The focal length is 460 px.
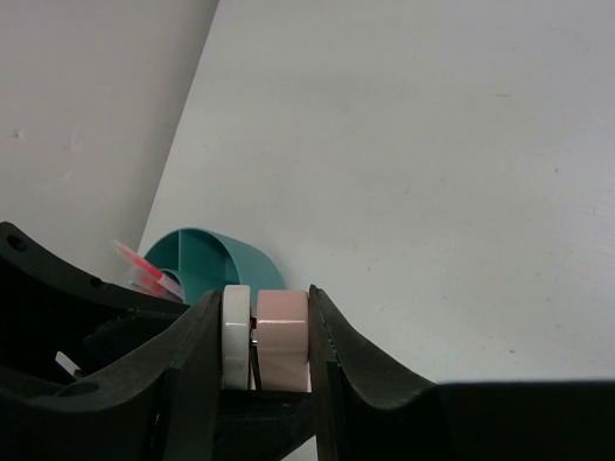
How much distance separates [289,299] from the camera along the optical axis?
0.137 m

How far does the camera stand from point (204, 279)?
1.401ft

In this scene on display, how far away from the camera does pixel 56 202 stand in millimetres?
537

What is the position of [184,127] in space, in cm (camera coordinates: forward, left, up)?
(60.4, 16.2, 13.5)

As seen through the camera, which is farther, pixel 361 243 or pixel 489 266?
pixel 361 243

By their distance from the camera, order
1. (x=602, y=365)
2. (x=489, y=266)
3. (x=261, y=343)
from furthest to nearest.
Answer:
(x=489, y=266), (x=602, y=365), (x=261, y=343)

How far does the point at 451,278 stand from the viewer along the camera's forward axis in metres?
0.397

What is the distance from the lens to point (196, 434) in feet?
0.288

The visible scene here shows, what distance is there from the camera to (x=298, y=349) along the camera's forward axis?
0.131m

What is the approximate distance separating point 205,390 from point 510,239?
1.113ft

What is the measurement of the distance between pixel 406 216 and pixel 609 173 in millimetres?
157

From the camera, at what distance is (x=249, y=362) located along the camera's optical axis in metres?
0.133

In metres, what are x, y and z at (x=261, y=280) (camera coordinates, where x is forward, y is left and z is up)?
(0.418, 0.042, -0.046)

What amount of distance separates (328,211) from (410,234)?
8.8 cm

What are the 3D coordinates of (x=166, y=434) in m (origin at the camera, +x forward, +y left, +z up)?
(0.067, 0.021, -0.031)

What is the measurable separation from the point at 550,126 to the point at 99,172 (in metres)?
0.499

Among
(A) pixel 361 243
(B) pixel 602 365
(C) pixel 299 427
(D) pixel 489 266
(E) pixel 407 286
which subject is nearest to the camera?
(C) pixel 299 427

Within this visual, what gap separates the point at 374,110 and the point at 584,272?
9.33 inches

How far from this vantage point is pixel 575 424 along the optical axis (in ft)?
0.105

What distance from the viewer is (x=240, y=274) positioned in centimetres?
39.1

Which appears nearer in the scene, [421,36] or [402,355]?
[402,355]

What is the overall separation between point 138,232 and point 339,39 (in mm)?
368

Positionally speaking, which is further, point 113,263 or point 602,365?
point 113,263
